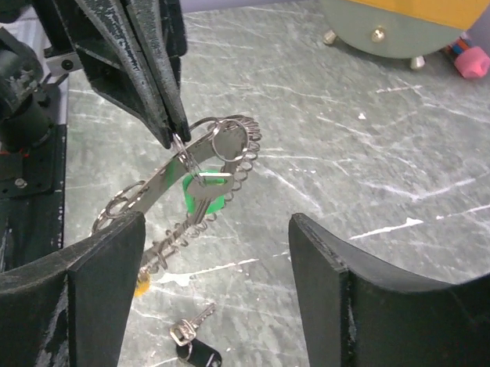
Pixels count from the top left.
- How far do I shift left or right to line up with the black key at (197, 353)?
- Left 2.6 cm.
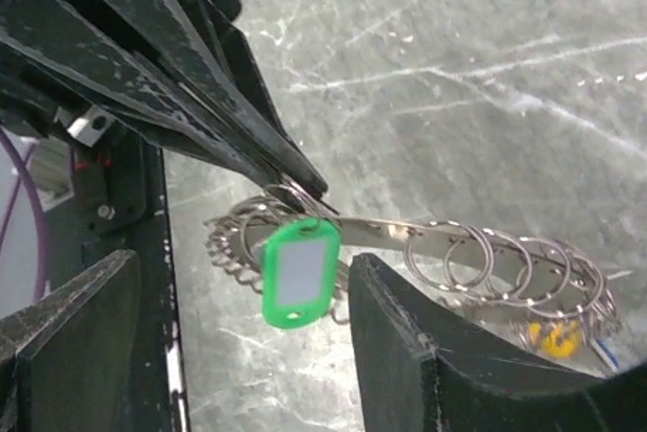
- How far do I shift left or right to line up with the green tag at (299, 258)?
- Right 1.5 cm.
